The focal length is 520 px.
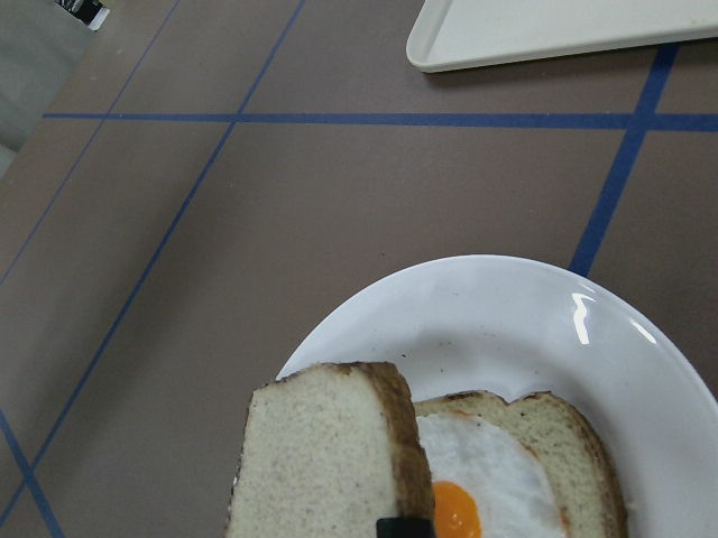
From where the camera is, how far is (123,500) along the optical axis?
1.245 feet

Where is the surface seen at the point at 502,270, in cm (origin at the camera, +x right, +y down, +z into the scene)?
(6.4, 0.2, 23.1)

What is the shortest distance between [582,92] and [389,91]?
0.16 metres

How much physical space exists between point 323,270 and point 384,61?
190mm

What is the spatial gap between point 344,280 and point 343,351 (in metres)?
0.08

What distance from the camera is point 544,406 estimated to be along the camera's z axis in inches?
7.90

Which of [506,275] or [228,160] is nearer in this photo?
[506,275]

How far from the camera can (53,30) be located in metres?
1.04

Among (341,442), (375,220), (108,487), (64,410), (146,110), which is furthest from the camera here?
(146,110)

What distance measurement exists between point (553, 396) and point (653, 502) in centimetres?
4.8

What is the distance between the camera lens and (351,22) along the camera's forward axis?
1.595 feet

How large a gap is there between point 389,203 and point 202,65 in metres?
0.45

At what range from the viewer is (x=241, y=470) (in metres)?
0.17

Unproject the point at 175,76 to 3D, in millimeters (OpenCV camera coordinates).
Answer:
(-253, -263, 712)

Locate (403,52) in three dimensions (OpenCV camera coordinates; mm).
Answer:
(35, -173, 416)

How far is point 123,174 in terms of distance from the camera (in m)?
0.67

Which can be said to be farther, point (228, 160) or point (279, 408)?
point (228, 160)

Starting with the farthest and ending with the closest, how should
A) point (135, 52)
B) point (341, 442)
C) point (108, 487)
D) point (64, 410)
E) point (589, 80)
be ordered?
point (135, 52), point (64, 410), point (108, 487), point (589, 80), point (341, 442)

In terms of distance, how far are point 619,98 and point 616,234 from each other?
0.08 metres

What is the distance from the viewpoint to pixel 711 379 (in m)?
0.20

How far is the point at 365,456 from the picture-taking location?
0.496 feet

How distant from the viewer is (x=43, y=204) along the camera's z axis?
2.697ft
